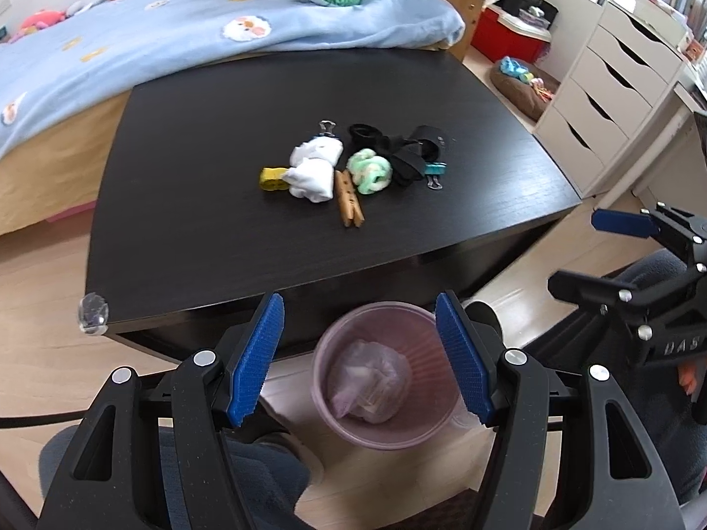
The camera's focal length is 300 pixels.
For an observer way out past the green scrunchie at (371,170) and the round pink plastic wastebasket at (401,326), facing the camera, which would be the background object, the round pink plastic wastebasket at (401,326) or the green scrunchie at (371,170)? the green scrunchie
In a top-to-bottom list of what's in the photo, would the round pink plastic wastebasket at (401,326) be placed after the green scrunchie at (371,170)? yes
